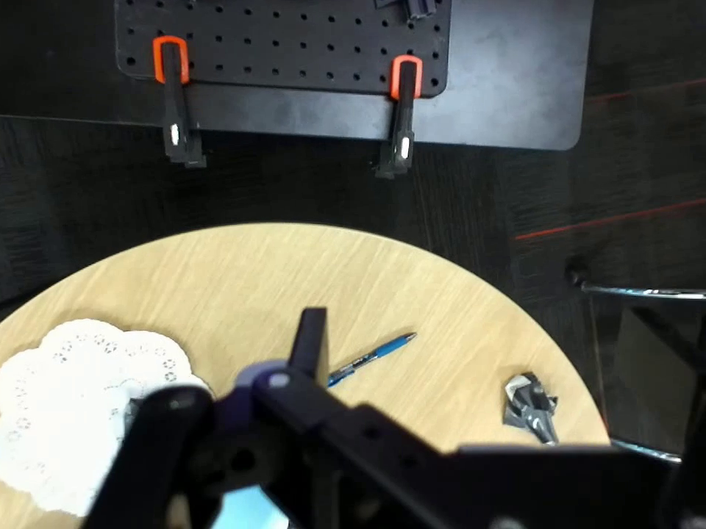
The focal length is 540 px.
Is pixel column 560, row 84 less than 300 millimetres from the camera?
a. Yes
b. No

b. No

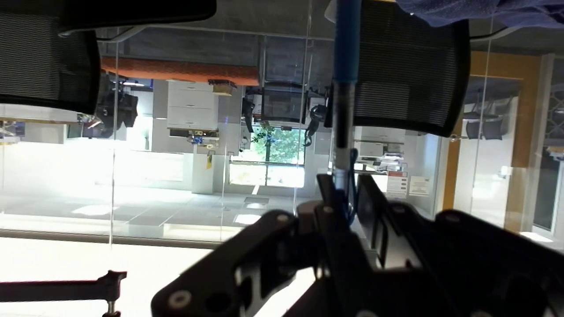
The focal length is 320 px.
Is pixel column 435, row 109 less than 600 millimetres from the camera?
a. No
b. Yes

a. No

